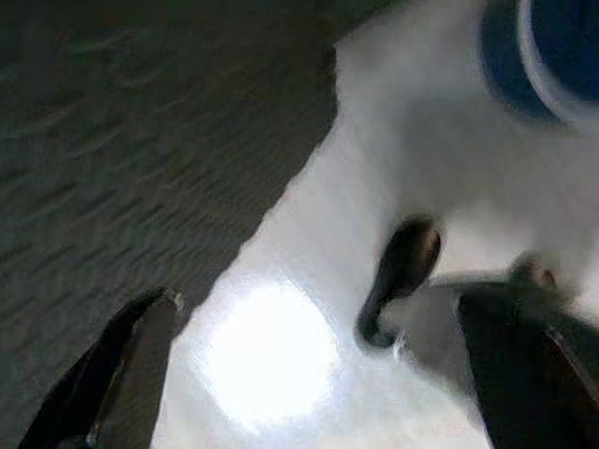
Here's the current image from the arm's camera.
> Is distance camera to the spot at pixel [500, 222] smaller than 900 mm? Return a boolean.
True
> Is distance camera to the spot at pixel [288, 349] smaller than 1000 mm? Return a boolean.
True
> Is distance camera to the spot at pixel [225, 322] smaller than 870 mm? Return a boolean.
True
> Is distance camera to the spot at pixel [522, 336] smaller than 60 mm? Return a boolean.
False
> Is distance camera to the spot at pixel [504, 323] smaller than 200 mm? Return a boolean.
True
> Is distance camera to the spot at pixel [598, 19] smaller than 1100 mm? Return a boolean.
True
